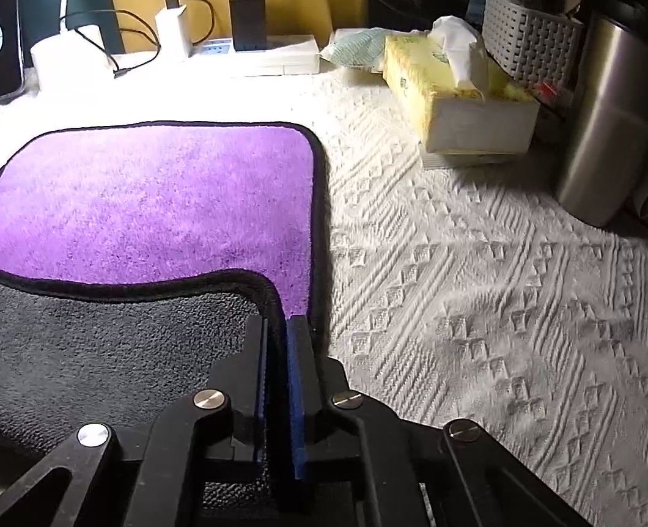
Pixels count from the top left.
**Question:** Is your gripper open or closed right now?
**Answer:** It looks closed or nearly closed, with the two fingertips close together.

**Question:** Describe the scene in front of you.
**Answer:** A table covered with a white textured cloth has a plush purple and grey cloth with black edging lying on its left side. Along the back are a yellow and white tissue pack, a lattice-sided basket, a metal tumbler and some white items with black cables. Black gripper fingers reach in from the bottom, over the grey part of the cloth.

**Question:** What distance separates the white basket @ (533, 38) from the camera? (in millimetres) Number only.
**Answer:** 305

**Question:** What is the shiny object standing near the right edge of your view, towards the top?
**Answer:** A stainless steel tumbler or flask

